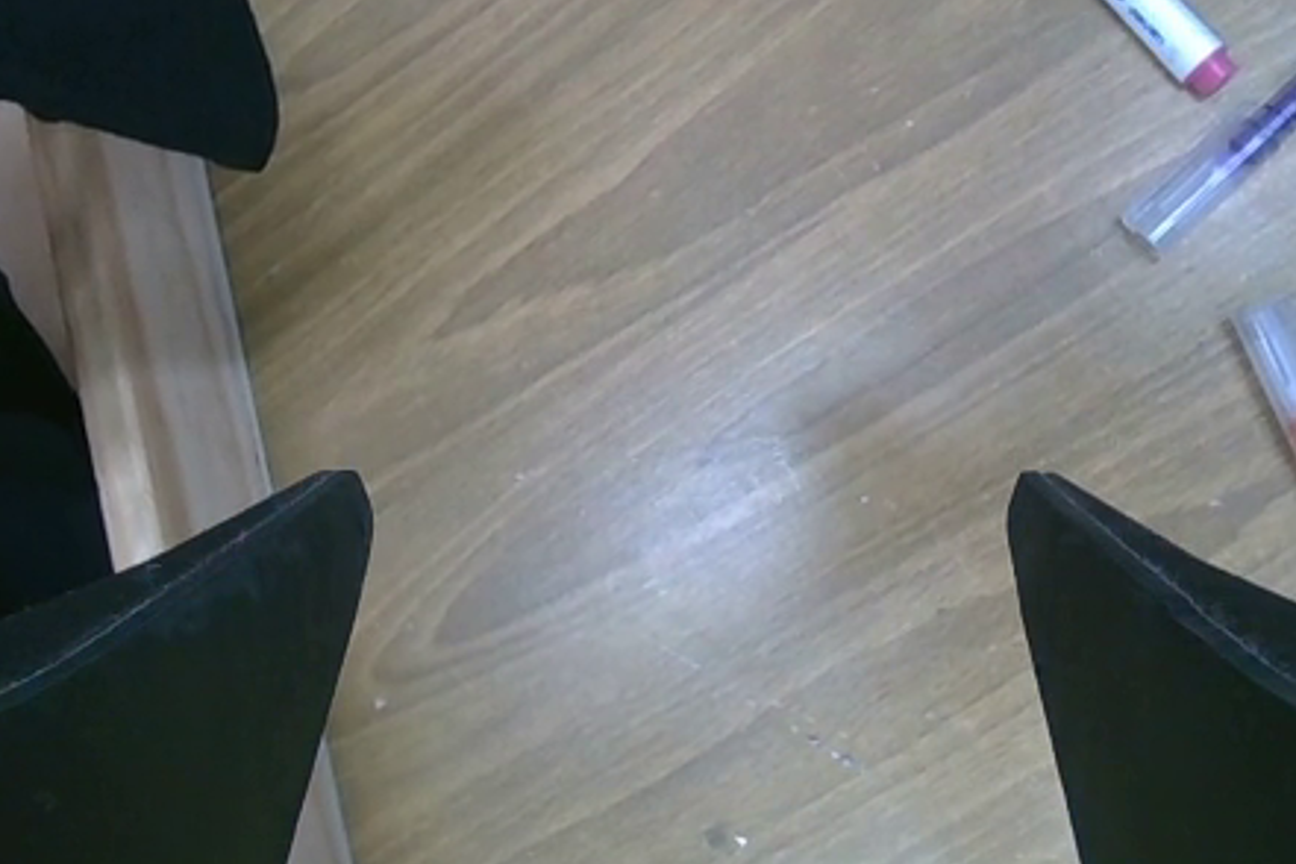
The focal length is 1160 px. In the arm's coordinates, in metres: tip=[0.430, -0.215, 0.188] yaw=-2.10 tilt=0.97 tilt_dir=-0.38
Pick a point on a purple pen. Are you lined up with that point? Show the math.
Purple pen: at (1244, 142)
Spot straight below the gripper: (847, 472)
Offset right in the picture ≈ 0.101 m
Offset up in the picture ≈ 0.081 m
Picture right, in the arm's axes = (cos(yaw), sin(yaw)) = (cos(-2.10), sin(-2.10)) = (-0.505, -0.863)
Picture up, in the arm's axes = (-sin(yaw), cos(yaw)) = (0.863, -0.505)
Move = offset right × picture right + offset up × picture up = 0.101 × (-0.505, -0.863) + 0.081 × (0.863, -0.505) = (0.019, -0.128) m
New position = tip + move = (0.430, -0.215) + (0.019, -0.128) = (0.449, -0.343) m
Distance to move = √(0.019² + (-0.128)²) = 0.129 m
Lined up (within 0.02 m)? 0.129 ≥ 0.02, so no
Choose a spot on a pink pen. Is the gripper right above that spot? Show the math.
Pink pen: at (1179, 39)
Spot straight below the gripper: (847, 472)
Offset right in the picture ≈ 0.087 m
Offset up in the picture ≈ 0.107 m
Picture right, in the arm's axes = (cos(yaw), sin(yaw)) = (cos(-2.10), sin(-2.10)) = (-0.505, -0.863)
Picture up, in the arm's axes = (-sin(yaw), cos(yaw)) = (0.863, -0.505)
Move = offset right × picture right + offset up × picture up = 0.087 × (-0.505, -0.863) + 0.107 × (0.863, -0.505) = (0.048, -0.129) m
New position = tip + move = (0.430, -0.215) + (0.048, -0.129) = (0.478, -0.344) m
Distance to move = √(0.048² + (-0.129)²) = 0.138 m
Lined up (within 0.02 m)? 0.138 ≥ 0.02, so no
